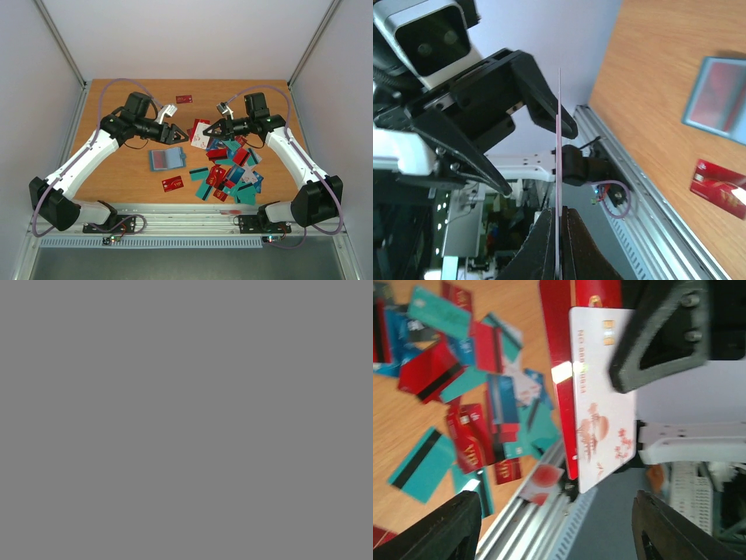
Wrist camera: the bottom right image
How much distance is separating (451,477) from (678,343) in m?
0.31

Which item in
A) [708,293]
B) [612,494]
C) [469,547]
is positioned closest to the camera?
[469,547]

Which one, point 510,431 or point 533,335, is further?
point 533,335

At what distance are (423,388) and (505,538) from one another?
249 millimetres

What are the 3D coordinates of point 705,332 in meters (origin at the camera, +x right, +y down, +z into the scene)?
(0.086, -0.051, 0.149)

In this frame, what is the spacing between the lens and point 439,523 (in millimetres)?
70

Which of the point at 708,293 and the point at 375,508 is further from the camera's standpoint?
the point at 375,508

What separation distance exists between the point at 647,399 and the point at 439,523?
77.2 cm

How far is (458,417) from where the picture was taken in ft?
1.19

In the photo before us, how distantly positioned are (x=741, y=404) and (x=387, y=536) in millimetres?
776

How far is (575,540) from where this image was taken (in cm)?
49.5

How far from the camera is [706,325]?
0.15 m

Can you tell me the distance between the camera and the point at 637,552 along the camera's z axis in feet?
0.31

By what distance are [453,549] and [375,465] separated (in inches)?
10.33

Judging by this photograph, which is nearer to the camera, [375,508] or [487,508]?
[375,508]

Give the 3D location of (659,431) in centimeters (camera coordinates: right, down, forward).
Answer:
(17.0, 1.9, 43.8)

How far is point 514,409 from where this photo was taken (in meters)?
0.44

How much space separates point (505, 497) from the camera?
0.40m

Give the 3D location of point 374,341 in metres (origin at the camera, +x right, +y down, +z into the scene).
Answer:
(-0.220, -0.093, 0.295)

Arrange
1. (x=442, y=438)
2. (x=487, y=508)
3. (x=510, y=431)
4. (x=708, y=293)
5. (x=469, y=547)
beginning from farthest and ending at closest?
(x=510, y=431) → (x=487, y=508) → (x=442, y=438) → (x=708, y=293) → (x=469, y=547)

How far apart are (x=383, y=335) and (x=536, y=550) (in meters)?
0.38

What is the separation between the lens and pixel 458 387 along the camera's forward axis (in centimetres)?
36.9

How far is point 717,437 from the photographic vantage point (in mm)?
388
